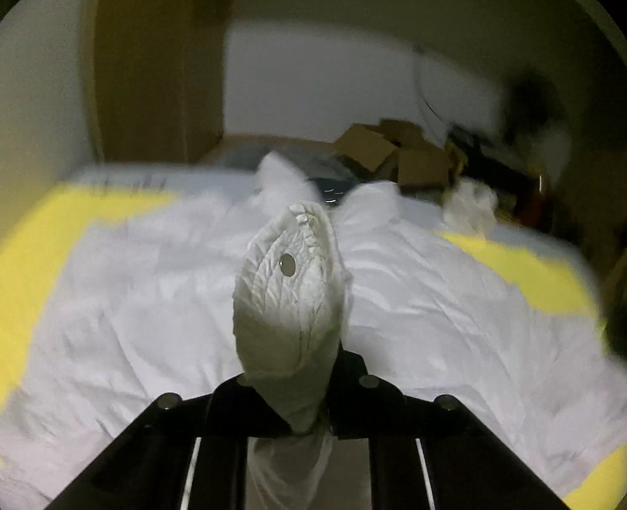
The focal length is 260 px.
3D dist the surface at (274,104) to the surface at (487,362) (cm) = 161.9
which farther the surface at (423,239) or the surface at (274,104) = surface at (274,104)
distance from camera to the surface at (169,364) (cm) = 17.7
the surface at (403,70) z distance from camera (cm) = 111.3
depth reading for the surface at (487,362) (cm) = 20.7
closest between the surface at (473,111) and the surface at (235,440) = surface at (235,440)
